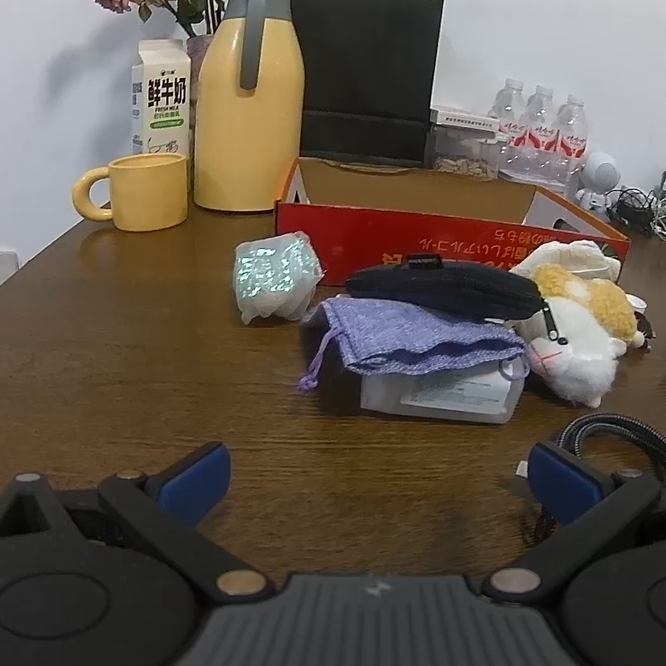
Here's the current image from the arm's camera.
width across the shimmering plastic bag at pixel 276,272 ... 2.3 in
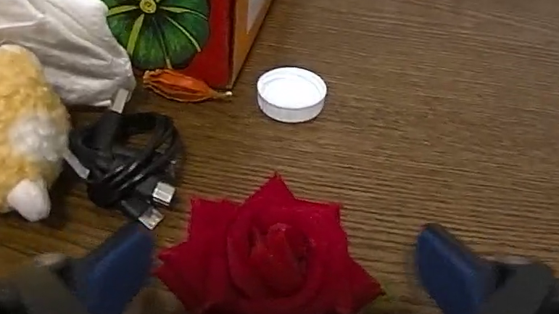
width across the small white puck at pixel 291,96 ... 1.2 in
